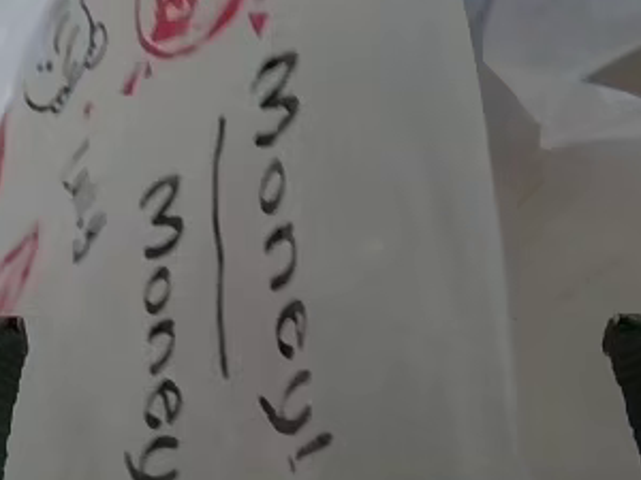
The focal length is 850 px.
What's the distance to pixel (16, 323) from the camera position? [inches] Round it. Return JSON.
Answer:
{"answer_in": 4}
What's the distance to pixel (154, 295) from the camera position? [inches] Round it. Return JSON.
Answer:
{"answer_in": 5}
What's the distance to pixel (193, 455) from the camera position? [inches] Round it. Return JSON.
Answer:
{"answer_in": 5}
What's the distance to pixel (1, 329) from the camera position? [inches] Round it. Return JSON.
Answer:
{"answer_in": 4}
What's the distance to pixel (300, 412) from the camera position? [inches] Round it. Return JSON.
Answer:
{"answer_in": 5}
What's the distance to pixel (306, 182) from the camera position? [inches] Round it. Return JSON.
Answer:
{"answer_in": 5}
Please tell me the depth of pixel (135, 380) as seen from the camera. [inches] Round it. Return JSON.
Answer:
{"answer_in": 5}
